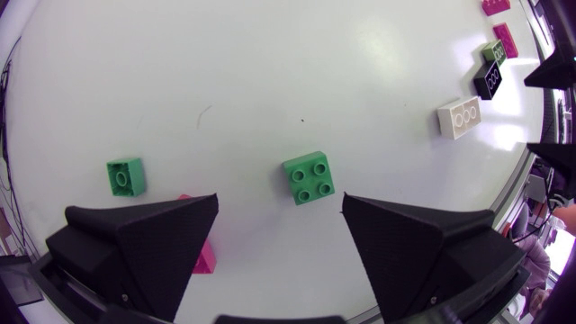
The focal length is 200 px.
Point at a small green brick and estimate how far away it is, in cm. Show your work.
Position in the image: (307, 180)
Edges: (289, 184), (330, 170)
Size in the image = √((330 − 289)² + (184 − 170)²) = 43 px
Actual size ≈ 3.2 cm
Distance from the camera = focal length × actual size / size in the image = 200 × 3.2 / 43 = 14.9 cm
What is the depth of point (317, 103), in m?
0.157
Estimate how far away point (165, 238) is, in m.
0.060
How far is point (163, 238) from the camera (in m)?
0.059
